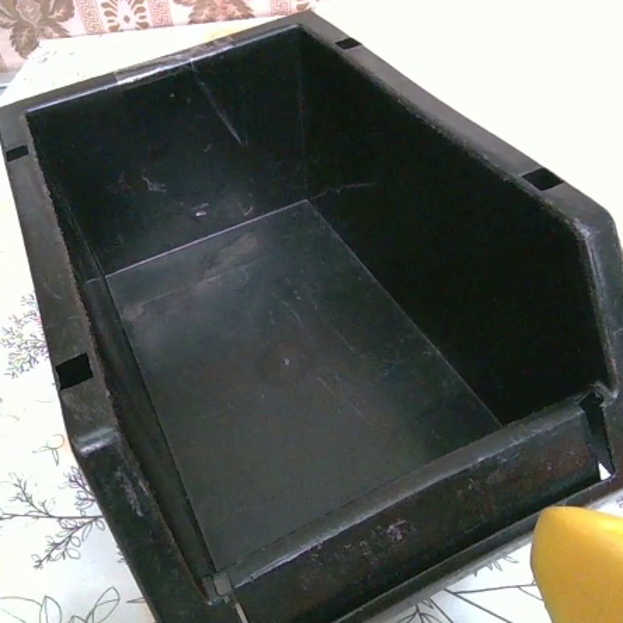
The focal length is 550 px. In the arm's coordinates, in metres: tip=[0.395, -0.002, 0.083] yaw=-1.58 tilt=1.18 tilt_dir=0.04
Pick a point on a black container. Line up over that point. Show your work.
Black container: pixel (340, 324)
Spot straight below the gripper: (272, 566)
Gap right in the picture ≈ 0.023 m
Gap up in the picture ≈ 0.102 m
Picture right, in the arm's axes = (cos(yaw), sin(yaw)) = (cos(-1.58), sin(-1.58)) = (-0.009, -1.000)
Picture up, in the arm's axes = (-sin(yaw), cos(yaw)) = (1.000, -0.009)
Move = gap right · picture right + gap up · picture up = 0.023 · (-0.009, -1.000) + 0.102 · (1.000, -0.009) = (0.102, -0.024) m
Goal = tip + move = (0.395, -0.002) + (0.102, -0.024) = (0.497, -0.026) m
Length of the move = √(0.102² + (-0.024)²) = 0.105 m
Lined up before the move (within 0.02 m)? 0.105 ≥ 0.02, so no
